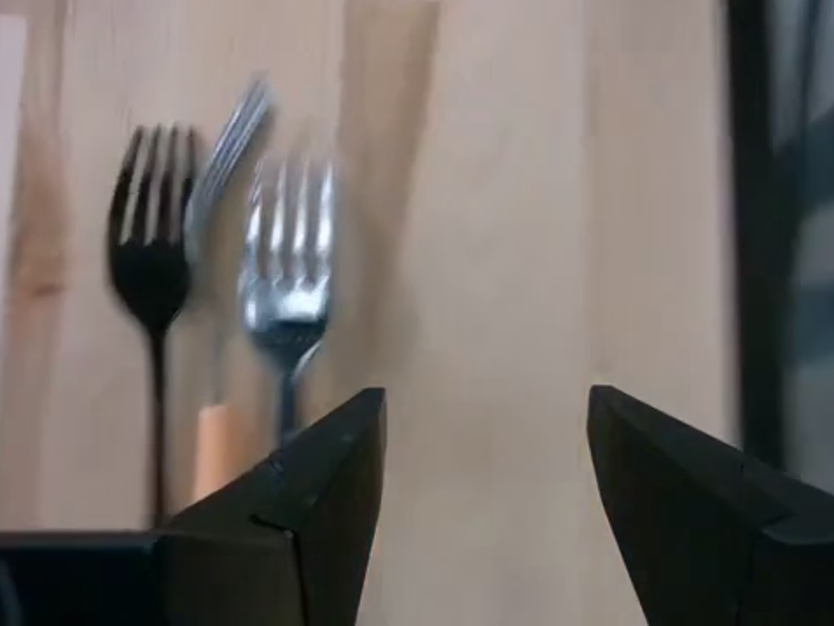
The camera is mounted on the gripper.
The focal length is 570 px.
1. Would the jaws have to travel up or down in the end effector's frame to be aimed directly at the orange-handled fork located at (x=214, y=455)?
down
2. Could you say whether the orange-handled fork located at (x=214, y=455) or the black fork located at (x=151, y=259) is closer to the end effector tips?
orange-handled fork
